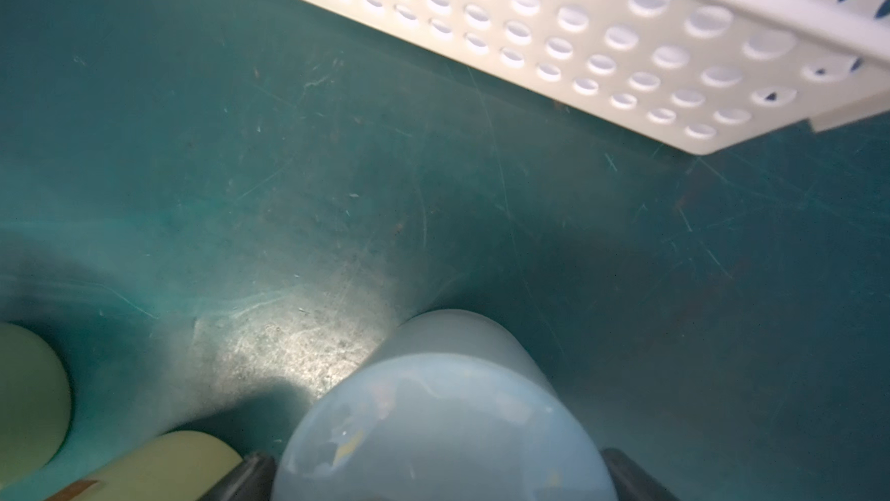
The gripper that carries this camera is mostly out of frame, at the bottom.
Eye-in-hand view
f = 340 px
With the gripper as reference, the white perforated basket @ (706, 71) sits to the right.
Along where the gripper points, the separation between its tips and the white perforated basket is 62 mm.
